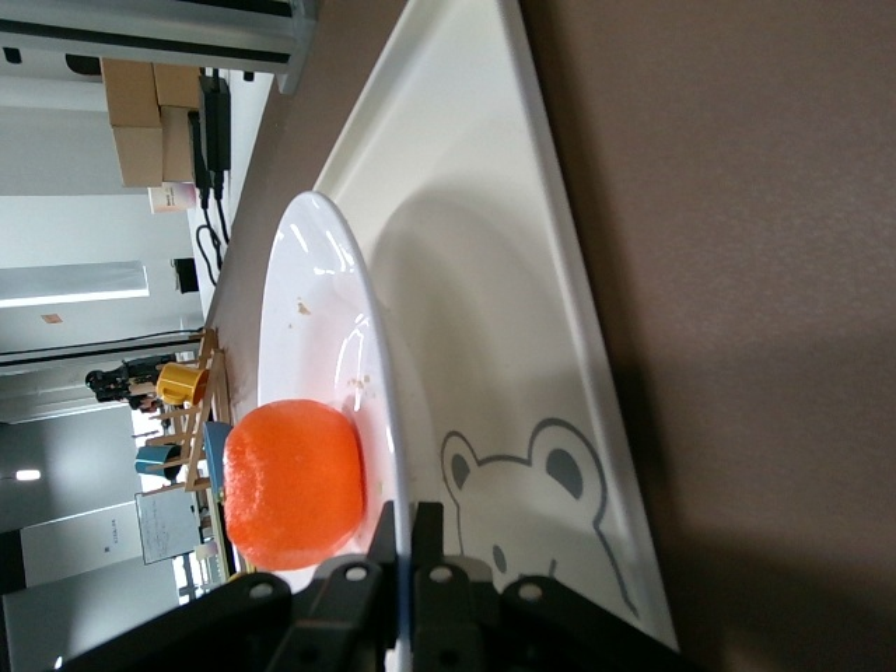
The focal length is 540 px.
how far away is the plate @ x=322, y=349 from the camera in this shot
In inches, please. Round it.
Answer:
11
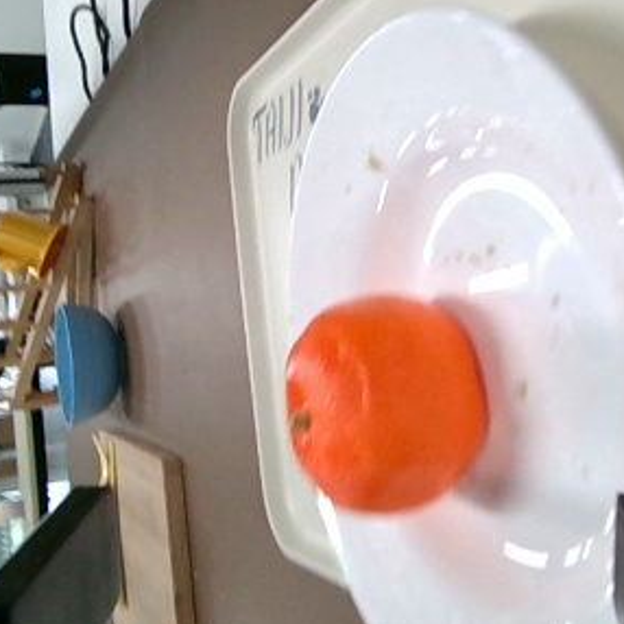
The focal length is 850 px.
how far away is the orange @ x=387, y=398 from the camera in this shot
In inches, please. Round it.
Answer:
11
